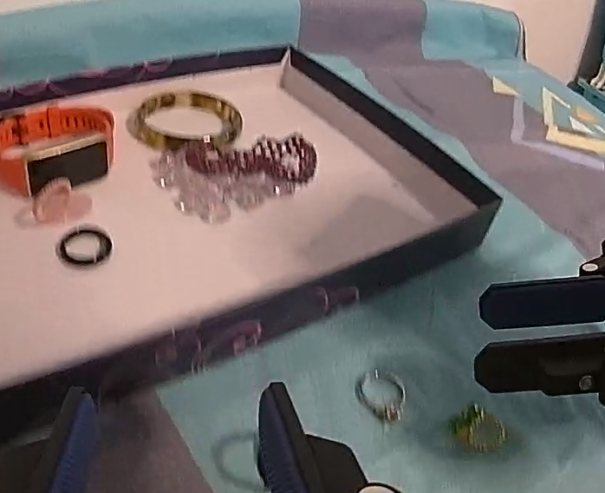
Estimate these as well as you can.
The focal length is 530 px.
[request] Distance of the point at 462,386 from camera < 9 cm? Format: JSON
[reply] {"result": false}
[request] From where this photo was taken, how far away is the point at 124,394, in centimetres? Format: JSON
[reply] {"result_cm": 16.2}
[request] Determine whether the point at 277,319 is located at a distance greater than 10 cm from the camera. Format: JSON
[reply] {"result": true}
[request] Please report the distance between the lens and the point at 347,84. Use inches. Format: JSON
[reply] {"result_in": 12.7}
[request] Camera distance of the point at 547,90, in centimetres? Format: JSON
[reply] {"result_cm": 51.3}
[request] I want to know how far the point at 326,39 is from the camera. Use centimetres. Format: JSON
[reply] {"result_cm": 46.3}
